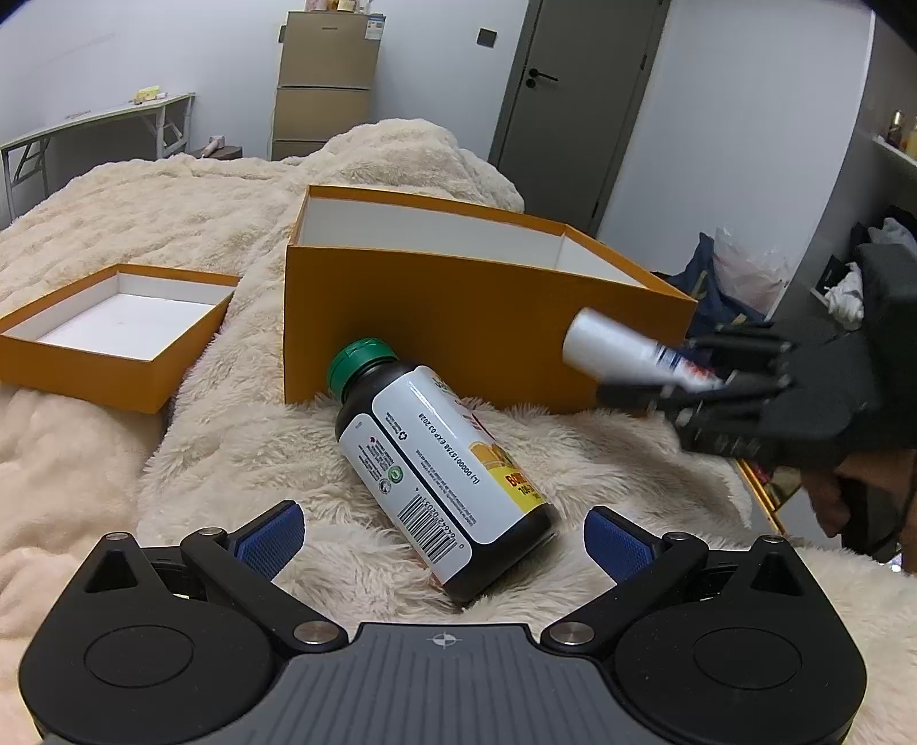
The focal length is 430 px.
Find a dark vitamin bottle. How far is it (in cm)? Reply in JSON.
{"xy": [436, 465], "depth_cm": 17.8}
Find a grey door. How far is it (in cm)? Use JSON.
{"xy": [579, 109], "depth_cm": 189.5}
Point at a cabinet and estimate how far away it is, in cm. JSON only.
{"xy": [324, 81], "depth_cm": 132.1}
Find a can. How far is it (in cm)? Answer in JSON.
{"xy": [625, 350], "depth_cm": 22.9}
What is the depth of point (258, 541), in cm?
10.3
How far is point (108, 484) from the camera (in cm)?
25.1
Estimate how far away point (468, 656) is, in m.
0.056
